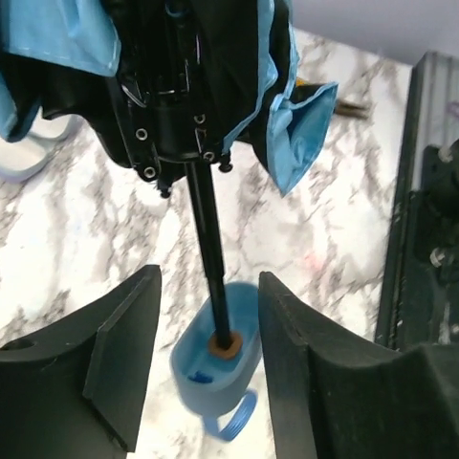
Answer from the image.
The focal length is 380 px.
fingertips to the thin black shaft seen at (206, 229): 3.6 centimeters.
the black underside seen at (172, 86) range from camera: 8.0 centimeters.
the black underside seen at (172, 86) side-to-side offset: Left by 0.4 centimeters.
distance, fingertips to the small blue handle seen at (202, 377): 3.8 centimeters.
